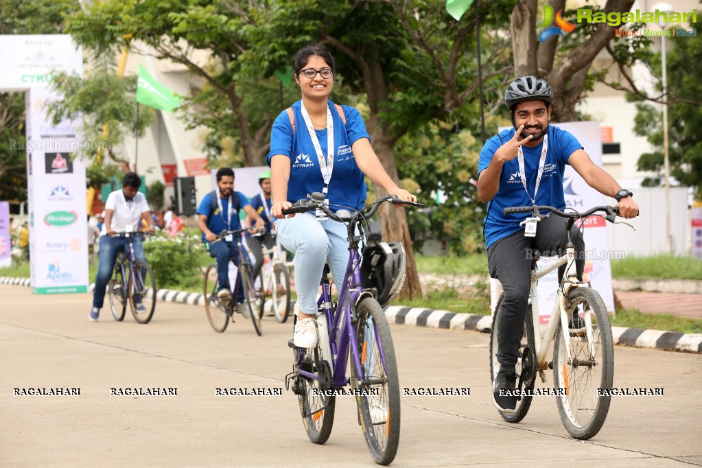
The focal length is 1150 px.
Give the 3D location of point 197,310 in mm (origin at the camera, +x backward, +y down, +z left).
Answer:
(-16922, 1129, 2258)

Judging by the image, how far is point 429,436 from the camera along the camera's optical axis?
19.9 ft

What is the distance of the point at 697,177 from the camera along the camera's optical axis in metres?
33.5

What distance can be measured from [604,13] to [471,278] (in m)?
5.85

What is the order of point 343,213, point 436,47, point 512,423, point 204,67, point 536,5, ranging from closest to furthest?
1. point 343,213
2. point 512,423
3. point 536,5
4. point 436,47
5. point 204,67

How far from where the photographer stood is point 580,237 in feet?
19.3

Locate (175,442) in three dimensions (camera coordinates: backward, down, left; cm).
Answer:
(-601, 109, 92)

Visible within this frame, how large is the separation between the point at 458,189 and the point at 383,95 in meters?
16.0

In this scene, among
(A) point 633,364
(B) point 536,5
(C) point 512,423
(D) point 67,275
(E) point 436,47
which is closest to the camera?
(C) point 512,423

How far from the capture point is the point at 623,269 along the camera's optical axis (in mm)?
18875

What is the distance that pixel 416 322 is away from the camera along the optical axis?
13.6m

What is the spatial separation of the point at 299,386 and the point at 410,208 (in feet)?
75.1

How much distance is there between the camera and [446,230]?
30547mm

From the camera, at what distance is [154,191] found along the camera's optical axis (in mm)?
55406

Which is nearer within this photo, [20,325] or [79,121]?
[20,325]

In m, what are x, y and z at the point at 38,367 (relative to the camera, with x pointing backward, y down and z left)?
(-9.67, 1.13, 2.63)

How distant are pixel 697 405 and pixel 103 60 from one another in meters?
24.1

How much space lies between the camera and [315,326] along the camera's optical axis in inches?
225

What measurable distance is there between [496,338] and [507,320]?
0.38 m

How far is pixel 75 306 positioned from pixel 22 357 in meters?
8.08

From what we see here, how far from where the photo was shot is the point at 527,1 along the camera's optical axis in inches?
500

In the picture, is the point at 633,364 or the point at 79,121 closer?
the point at 633,364
